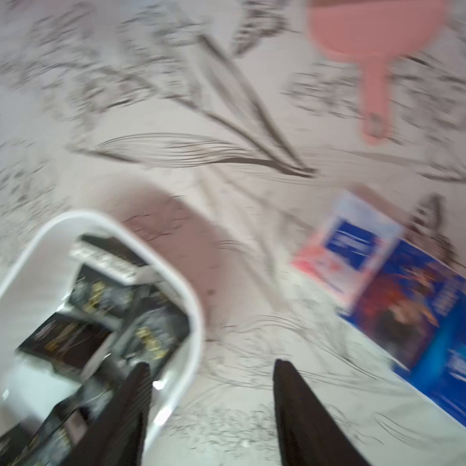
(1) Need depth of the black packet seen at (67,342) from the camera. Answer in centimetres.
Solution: 22.7
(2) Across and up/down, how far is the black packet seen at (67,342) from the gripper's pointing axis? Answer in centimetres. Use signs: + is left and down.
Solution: [12.7, 9.5]
